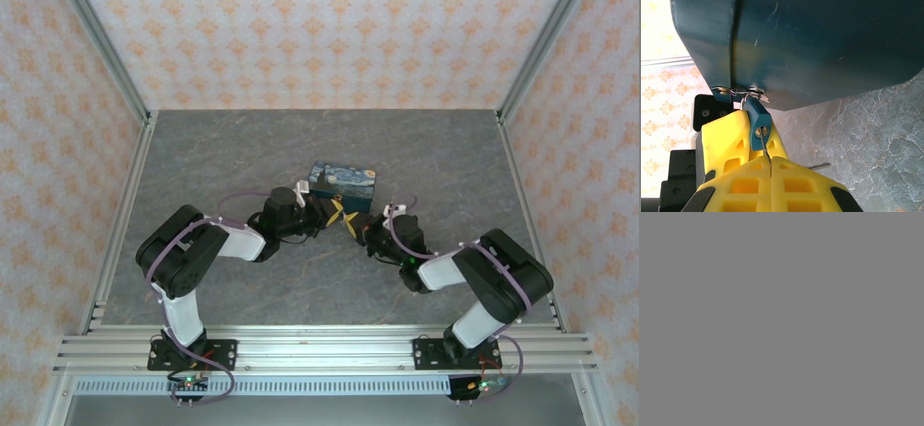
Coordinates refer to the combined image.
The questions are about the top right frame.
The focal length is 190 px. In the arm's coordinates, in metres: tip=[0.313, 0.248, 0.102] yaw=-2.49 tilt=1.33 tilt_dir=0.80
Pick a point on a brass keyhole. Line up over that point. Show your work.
Brass keyhole: at (761, 133)
Going straight down, the gripper lands at: (914, 134)
Gap right in the image ≈ -0.022 m
Gap up in the image ≈ 0.003 m
Image right, in the arm's axes = (cos(yaw), sin(yaw)) = (cos(-2.49), sin(-2.49)) = (-0.795, -0.606)
Image up, in the arm's axes = (-sin(yaw), cos(yaw)) = (0.606, -0.795)
Move = gap right × image right + gap up × image up = -0.022 × (-0.795, -0.606) + 0.003 × (0.606, -0.795) = (0.019, 0.011) m
New position = tip + move = (0.313, 0.248) + (0.019, 0.011) = (0.332, 0.259) m
Distance to move = √(0.019² + 0.011²) = 0.022 m
Already lined up (within 0.02 m)? 0.022 ≥ 0.02, so no
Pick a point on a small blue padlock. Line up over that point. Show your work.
Small blue padlock: at (757, 121)
Going straight down, the gripper lands at: (914, 134)
Gap right in the image ≈ -0.024 m
Gap up in the image ≈ 0.010 m
Image right, in the arm's axes = (cos(yaw), sin(yaw)) = (cos(-2.49), sin(-2.49)) = (-0.795, -0.606)
Image up, in the arm's axes = (-sin(yaw), cos(yaw)) = (0.606, -0.795)
Move = gap right × image right + gap up × image up = -0.024 × (-0.795, -0.606) + 0.010 × (0.606, -0.795) = (0.025, 0.007) m
New position = tip + move = (0.313, 0.248) + (0.025, 0.007) = (0.338, 0.255) m
Distance to move = √(0.025² + 0.007²) = 0.026 m
Already lined up (within 0.02 m)? 0.026 ≥ 0.02, so no
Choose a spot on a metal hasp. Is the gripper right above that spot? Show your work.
Metal hasp: at (753, 92)
Going straight down, the gripper lands at: (914, 134)
Gap right in the image ≈ -0.045 m
Gap up in the image ≈ 0.015 m
Image right, in the arm's axes = (cos(yaw), sin(yaw)) = (cos(-2.49), sin(-2.49)) = (-0.795, -0.606)
Image up, in the arm's axes = (-sin(yaw), cos(yaw)) = (0.606, -0.795)
Move = gap right × image right + gap up × image up = -0.045 × (-0.795, -0.606) + 0.015 × (0.606, -0.795) = (0.045, 0.015) m
New position = tip + move = (0.313, 0.248) + (0.045, 0.015) = (0.358, 0.263) m
Distance to move = √(0.045² + 0.015²) = 0.047 m
Lined up (within 0.02 m)? 0.047 ≥ 0.02, so no
